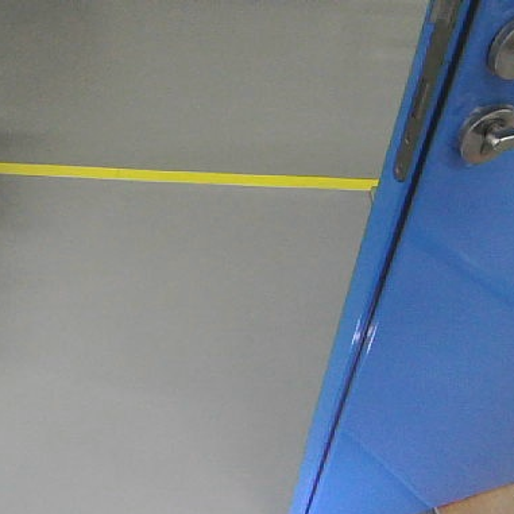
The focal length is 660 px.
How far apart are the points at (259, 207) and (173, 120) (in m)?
0.50
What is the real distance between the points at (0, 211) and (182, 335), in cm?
75.1
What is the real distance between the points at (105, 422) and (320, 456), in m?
0.61
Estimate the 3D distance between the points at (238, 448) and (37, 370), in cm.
50.8
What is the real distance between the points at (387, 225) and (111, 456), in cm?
94.0
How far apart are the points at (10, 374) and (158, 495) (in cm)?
47.2
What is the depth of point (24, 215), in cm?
196.2
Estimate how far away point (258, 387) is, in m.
1.54
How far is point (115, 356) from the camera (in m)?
1.60
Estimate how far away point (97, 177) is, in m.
2.03
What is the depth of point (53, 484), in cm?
139.0
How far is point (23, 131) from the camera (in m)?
2.20
